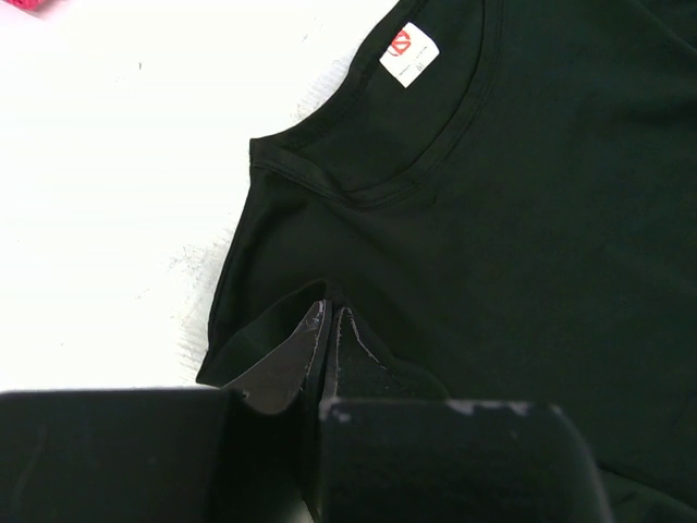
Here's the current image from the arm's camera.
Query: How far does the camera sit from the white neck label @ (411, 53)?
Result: 0.242 meters
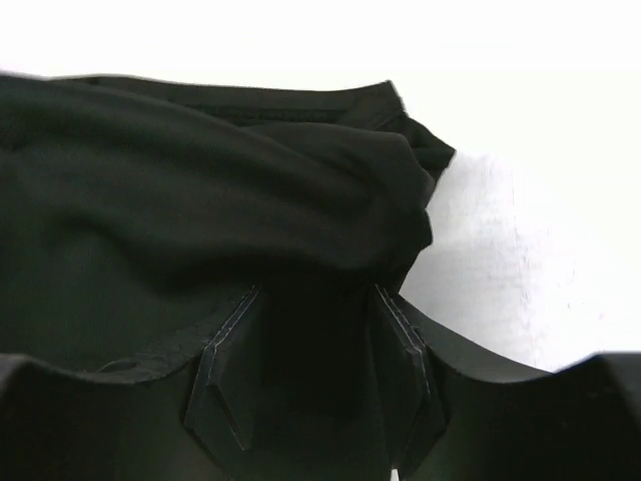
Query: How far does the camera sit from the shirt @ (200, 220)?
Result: 0.136 meters
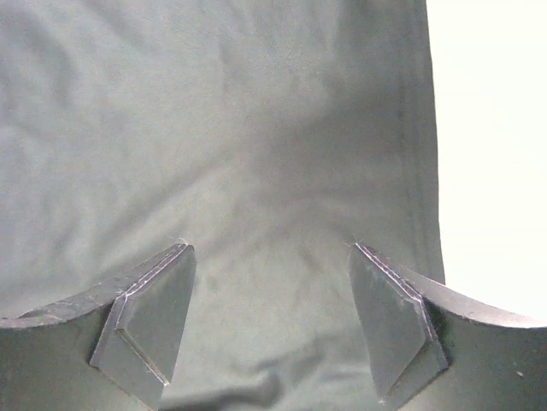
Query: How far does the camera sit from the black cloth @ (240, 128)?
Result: 0.206 meters
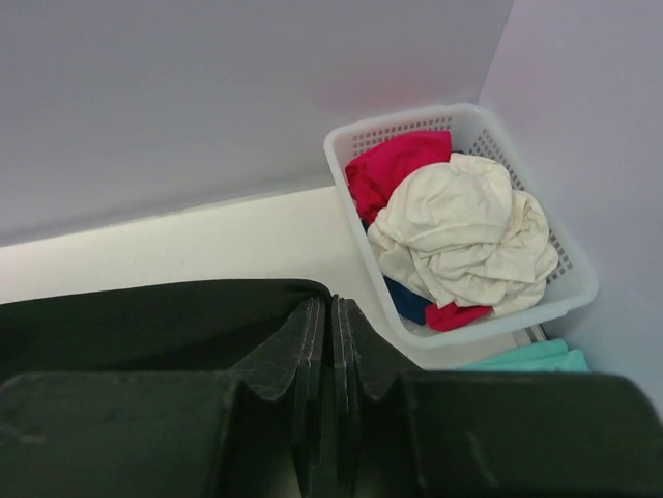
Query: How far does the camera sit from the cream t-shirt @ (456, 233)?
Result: 0.518 meters
